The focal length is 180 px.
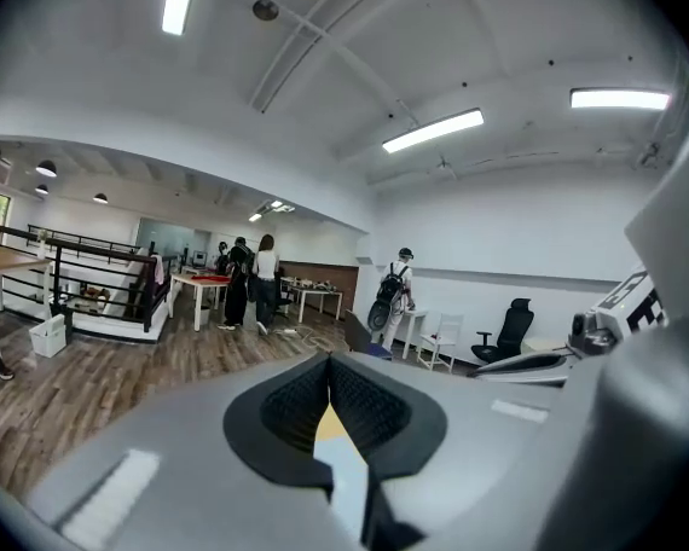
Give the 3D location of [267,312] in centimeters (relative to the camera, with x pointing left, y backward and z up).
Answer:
(126.6, -285.8, -62.6)

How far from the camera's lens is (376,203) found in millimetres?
4071

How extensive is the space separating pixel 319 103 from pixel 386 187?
2.299 m

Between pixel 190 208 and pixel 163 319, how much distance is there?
4345 mm

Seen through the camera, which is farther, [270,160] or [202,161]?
[270,160]

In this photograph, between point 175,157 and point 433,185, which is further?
point 433,185

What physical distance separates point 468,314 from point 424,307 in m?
0.777

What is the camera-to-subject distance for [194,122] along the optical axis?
4.786 feet

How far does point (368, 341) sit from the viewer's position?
159.0 cm

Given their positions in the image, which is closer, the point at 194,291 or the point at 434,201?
the point at 434,201

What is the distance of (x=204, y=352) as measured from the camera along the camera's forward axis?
1767mm

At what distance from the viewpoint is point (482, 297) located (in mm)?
2623

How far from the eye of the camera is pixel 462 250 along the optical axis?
9.270 ft

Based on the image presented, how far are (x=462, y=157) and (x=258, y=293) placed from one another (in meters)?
4.164

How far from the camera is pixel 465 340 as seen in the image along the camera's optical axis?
107.82 inches

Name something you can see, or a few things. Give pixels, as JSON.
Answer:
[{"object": "folder", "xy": [336, 450]}]

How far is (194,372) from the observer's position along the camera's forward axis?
1354 mm

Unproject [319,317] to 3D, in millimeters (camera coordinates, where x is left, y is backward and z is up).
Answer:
(664, -4874, -1140)
